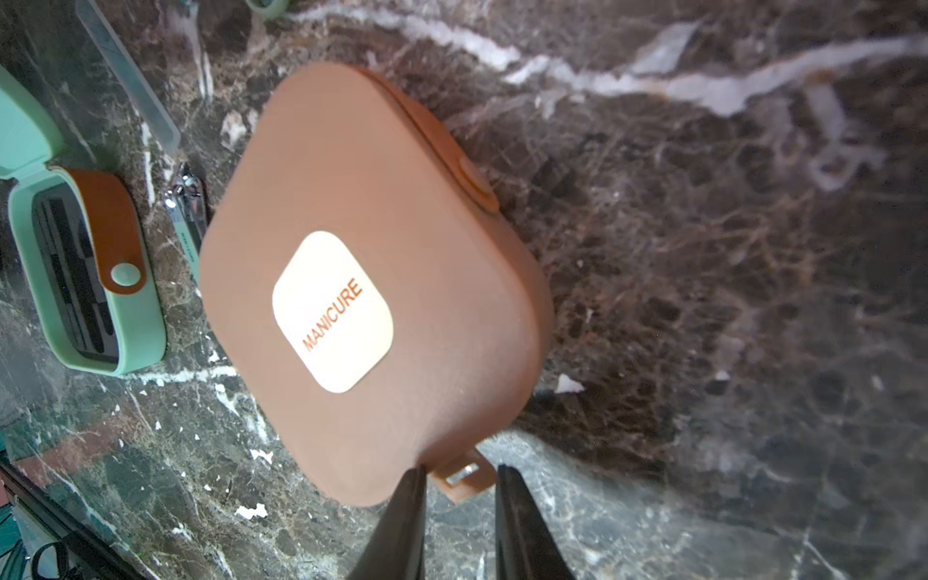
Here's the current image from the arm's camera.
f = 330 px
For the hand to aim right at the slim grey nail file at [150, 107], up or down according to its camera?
Up in the wrist-cam view.
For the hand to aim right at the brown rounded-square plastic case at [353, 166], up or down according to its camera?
Up in the wrist-cam view.
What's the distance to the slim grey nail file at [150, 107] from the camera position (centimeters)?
Looks like 15.7 cm.
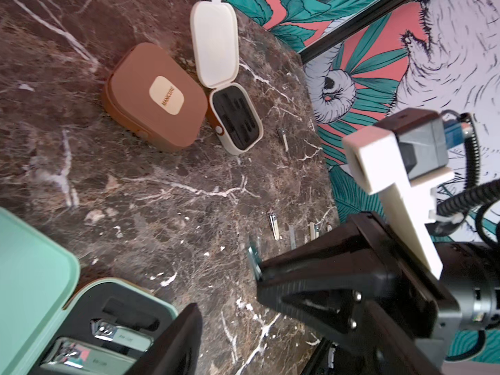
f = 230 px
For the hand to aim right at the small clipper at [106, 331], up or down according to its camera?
Down in the wrist-cam view.
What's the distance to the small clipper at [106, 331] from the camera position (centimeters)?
Looks like 20.4 cm.
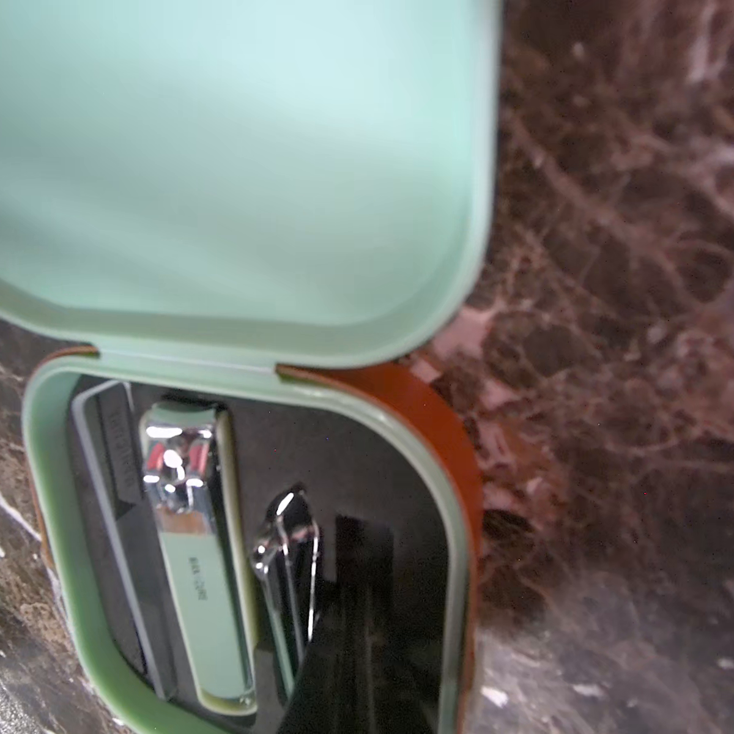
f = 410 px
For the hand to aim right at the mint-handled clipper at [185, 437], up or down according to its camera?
Up in the wrist-cam view.
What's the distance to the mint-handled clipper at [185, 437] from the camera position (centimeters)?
Looks like 8.3 cm.
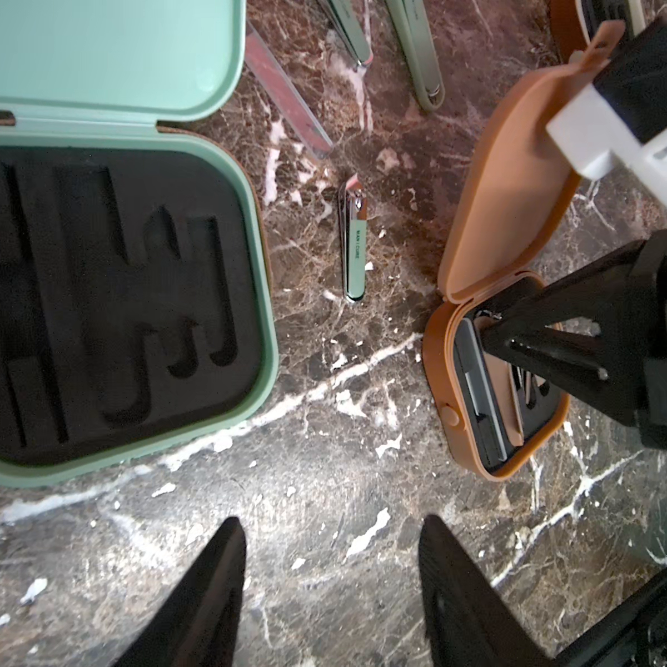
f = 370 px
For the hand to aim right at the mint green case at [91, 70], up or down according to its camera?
Up in the wrist-cam view.
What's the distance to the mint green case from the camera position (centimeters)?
Looks like 12.2 cm.
